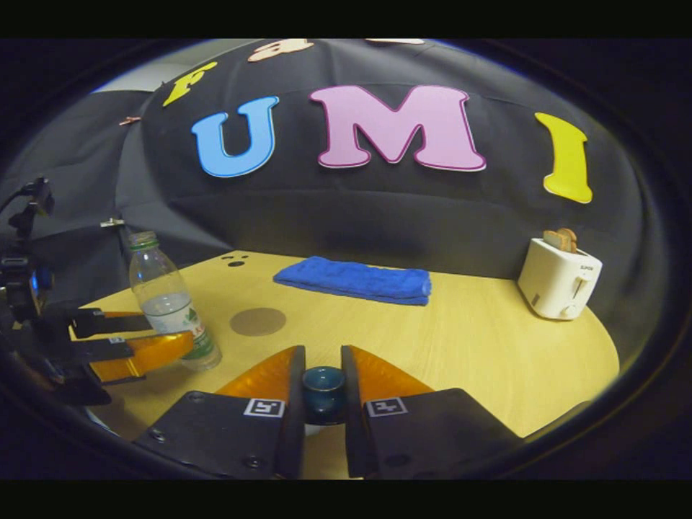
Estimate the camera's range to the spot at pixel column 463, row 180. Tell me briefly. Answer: About 18.0 in from the camera.
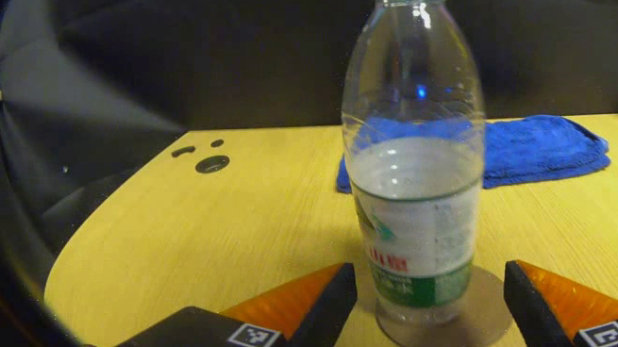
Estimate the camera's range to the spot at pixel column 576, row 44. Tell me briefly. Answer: About 11.0 in from the camera.
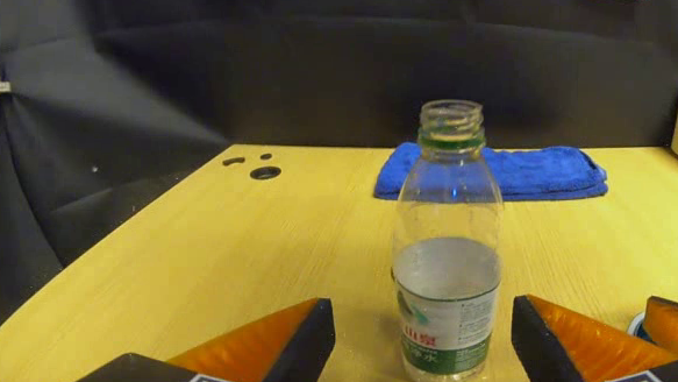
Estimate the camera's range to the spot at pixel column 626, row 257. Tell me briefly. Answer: About 11.4 in from the camera.
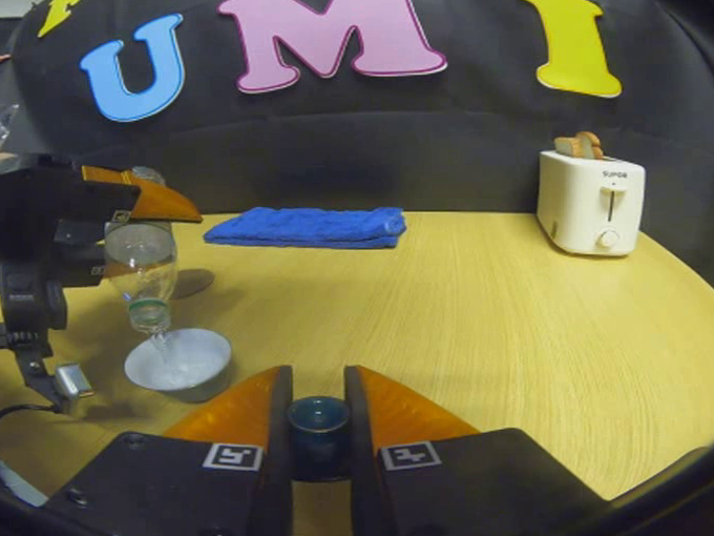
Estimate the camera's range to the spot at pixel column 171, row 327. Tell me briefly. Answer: About 13.8 in from the camera.
